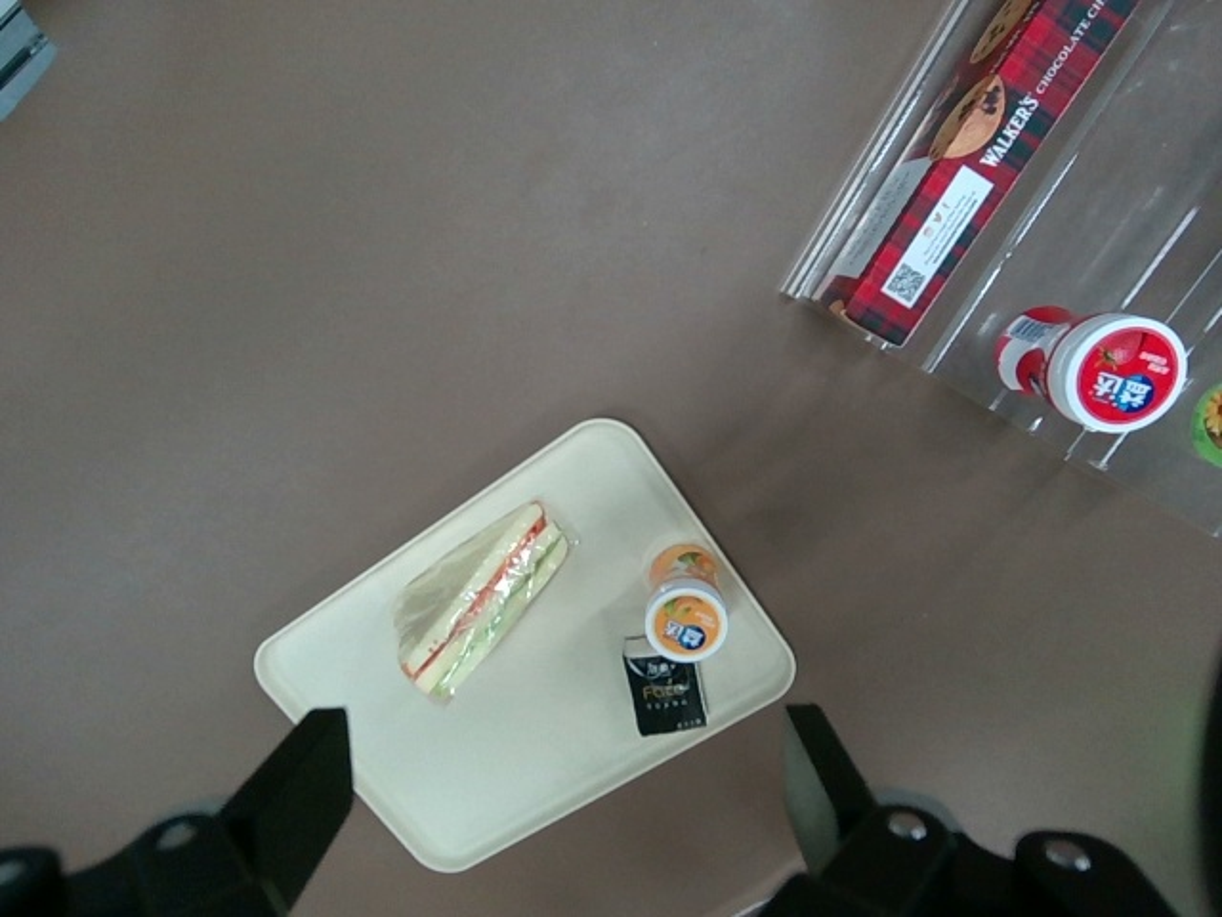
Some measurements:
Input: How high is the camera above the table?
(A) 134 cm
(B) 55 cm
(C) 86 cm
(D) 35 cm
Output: (B)
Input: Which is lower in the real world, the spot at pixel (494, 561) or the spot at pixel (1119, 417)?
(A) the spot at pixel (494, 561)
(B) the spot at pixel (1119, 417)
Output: (A)
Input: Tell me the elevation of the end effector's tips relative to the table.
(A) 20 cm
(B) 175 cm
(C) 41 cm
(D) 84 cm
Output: (C)
